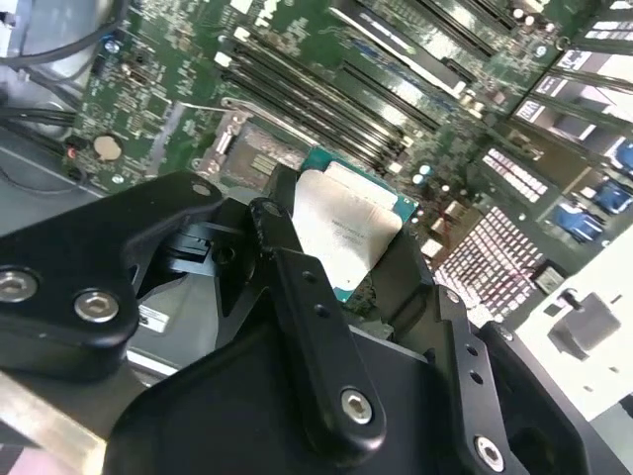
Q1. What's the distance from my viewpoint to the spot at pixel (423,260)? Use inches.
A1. 5 in

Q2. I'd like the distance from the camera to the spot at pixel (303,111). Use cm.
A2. 30 cm

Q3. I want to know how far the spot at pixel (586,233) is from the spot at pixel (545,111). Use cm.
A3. 14 cm

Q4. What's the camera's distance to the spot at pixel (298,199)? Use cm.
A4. 14 cm

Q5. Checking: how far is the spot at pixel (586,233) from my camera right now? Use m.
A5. 0.21 m

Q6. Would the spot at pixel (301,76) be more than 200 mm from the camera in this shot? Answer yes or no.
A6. yes

